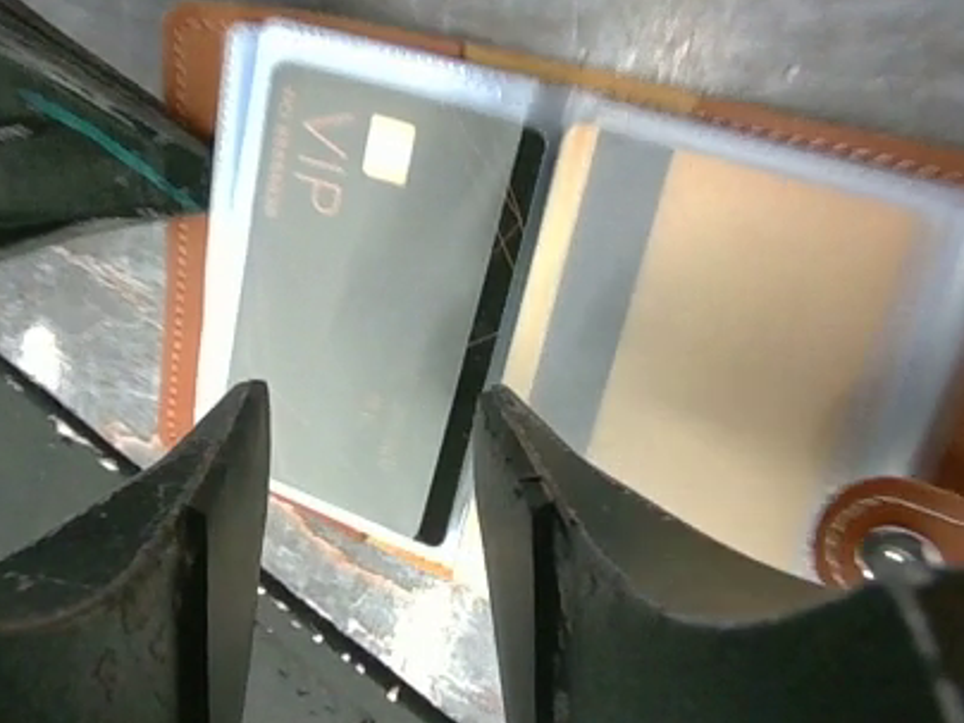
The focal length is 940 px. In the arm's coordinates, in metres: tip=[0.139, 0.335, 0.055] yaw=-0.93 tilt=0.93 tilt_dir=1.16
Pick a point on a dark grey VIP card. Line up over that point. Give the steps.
Dark grey VIP card: at (394, 192)
Where the gripper would land: (455, 376)
Error right in the image ~ -0.010 m
Error up in the image ~ 0.034 m
Image right, in the arm's axes = (cos(yaw), sin(yaw)) = (cos(-0.93), sin(-0.93)) = (0.598, -0.802)
Image up, in the arm's axes = (-sin(yaw), cos(yaw)) = (0.802, 0.598)
Move = error right * image right + error up * image up = -0.010 * (0.598, -0.802) + 0.034 * (0.802, 0.598) = (0.021, 0.028) m
Target = tip + move = (0.139, 0.335) + (0.021, 0.028) = (0.160, 0.363) m
Distance to move = sqrt(0.021**2 + 0.028**2) = 0.035 m
Lined up to begin with (within 0.02 m)? 0.035 >= 0.02, so no
